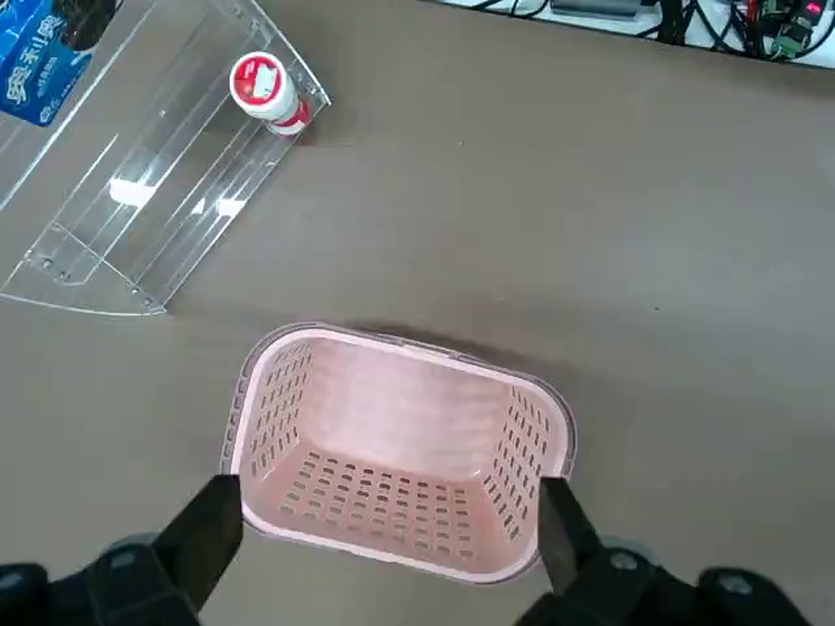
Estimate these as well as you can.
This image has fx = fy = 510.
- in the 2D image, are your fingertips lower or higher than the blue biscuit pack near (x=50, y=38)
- The fingertips are lower in the 2D image.
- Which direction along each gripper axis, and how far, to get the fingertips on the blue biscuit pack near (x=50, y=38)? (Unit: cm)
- Using the gripper's own axes, the move from the fingertips to the blue biscuit pack near (x=50, y=38) is 24.4 centimetres left, 21.6 centimetres up and 20.8 centimetres forward.
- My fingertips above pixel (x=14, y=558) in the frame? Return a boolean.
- True.
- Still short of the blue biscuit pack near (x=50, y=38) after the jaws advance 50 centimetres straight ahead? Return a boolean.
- False
